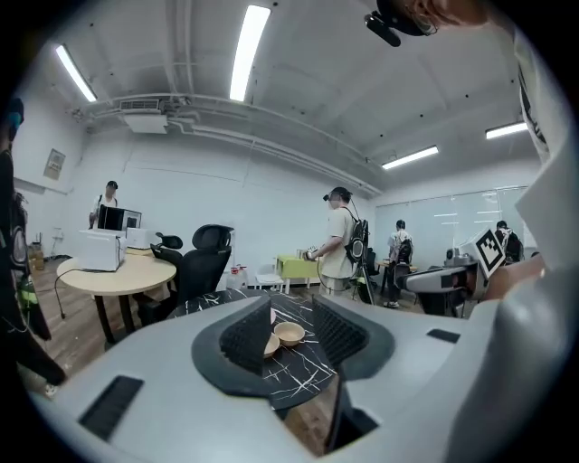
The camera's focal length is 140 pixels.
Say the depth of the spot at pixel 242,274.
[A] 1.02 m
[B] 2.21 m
B
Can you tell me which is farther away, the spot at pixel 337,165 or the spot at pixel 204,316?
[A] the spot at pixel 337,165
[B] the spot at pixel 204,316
A
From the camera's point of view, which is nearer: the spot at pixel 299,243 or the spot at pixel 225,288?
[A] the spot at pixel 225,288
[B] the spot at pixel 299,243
A
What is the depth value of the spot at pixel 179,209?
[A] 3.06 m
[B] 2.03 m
B
